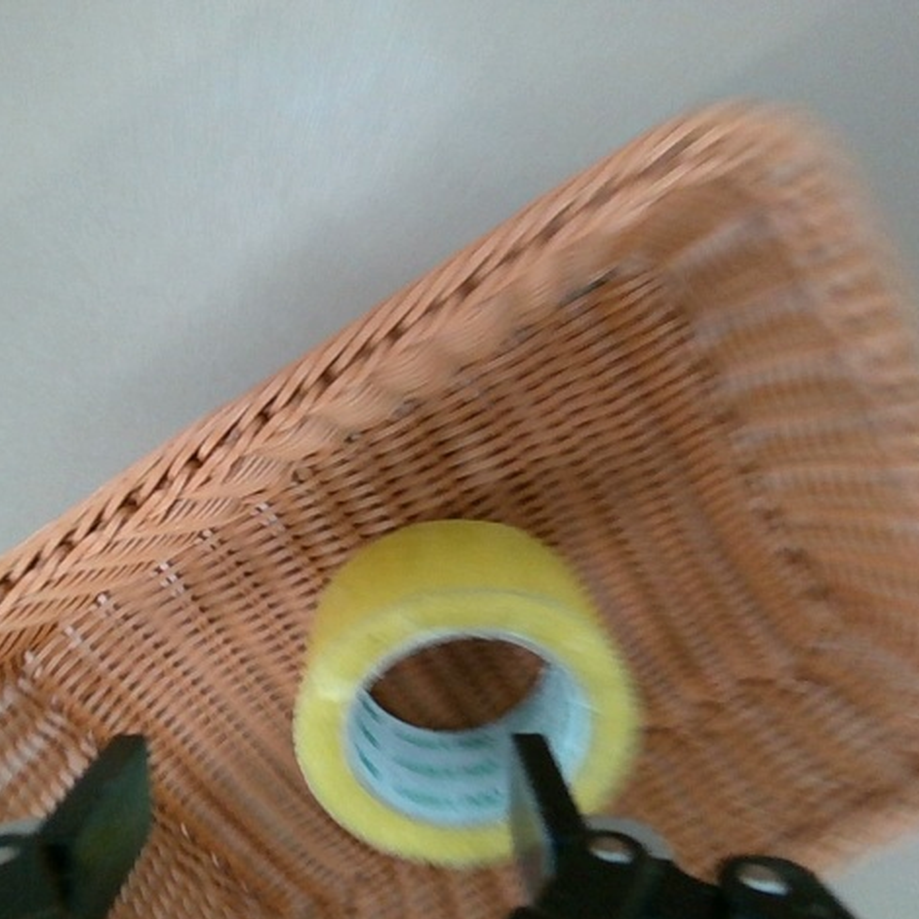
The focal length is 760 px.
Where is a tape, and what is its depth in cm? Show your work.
Position in the image: (416, 791)
Opposite edges: (303, 769), (598, 621)
Size in the image = √((598 − 303)² + (769 − 621)²) = 330 px
Physical size ≈ 10.5 cm
Depth = focal length × physical size ÷ size in the image = 760 × 10.5 ÷ 330 = 24.2 cm
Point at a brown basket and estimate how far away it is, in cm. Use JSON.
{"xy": [668, 375], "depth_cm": 26.1}
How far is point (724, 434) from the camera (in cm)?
26.8
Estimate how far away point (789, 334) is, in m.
0.226
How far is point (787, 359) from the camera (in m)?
0.234
